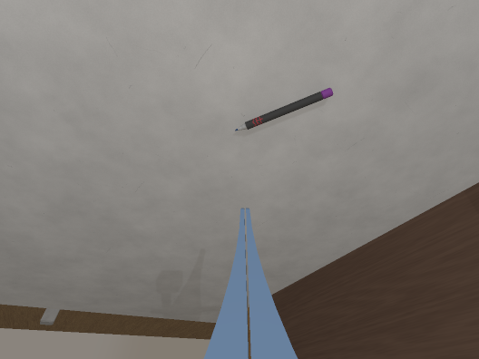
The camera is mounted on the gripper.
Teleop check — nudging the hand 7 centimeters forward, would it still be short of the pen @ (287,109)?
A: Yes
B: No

A

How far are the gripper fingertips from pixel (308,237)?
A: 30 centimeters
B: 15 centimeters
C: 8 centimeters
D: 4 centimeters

A

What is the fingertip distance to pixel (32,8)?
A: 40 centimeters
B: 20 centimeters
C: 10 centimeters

B

